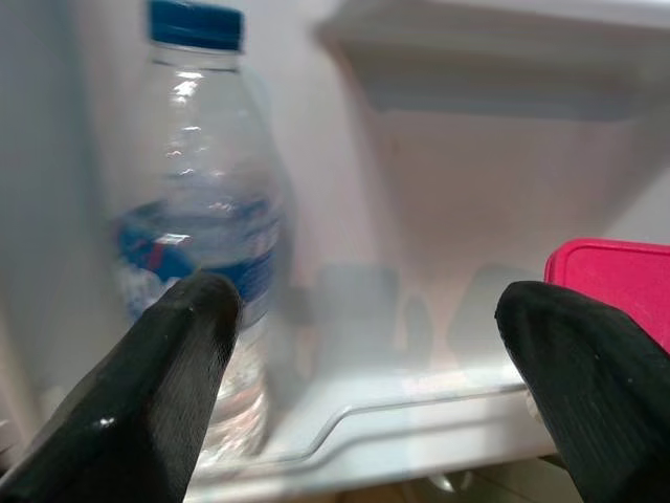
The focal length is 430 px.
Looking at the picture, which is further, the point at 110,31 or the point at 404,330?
the point at 404,330

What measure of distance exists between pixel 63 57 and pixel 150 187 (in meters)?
0.060

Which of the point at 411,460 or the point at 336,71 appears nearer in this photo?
the point at 336,71

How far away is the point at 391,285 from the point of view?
0.247 metres

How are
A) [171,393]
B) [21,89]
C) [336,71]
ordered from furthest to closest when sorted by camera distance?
[336,71]
[21,89]
[171,393]

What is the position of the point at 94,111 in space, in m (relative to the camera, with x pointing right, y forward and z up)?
(-0.089, 0.155, 0.052)

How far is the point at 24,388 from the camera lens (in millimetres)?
153

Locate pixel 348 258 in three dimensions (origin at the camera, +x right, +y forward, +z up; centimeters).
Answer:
(0.5, 23.1, -0.3)

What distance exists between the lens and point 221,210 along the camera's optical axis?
14.8 centimetres

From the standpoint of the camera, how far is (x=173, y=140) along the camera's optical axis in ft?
0.441

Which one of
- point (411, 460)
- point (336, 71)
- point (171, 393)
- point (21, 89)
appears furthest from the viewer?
point (411, 460)

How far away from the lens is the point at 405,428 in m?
0.234

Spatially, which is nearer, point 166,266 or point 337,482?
point 166,266

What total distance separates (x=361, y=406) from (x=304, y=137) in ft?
0.495

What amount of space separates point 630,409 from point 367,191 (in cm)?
16.4

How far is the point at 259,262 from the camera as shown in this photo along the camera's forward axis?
160mm

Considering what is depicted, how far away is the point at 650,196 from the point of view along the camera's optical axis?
236 mm

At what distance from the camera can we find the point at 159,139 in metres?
0.132

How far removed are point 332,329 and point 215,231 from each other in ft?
0.393

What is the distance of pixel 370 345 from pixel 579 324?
0.625 feet

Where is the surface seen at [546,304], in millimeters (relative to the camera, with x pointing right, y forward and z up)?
(41, 83, -10)

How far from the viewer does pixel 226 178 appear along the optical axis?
14.9 centimetres

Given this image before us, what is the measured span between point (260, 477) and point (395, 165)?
168 mm
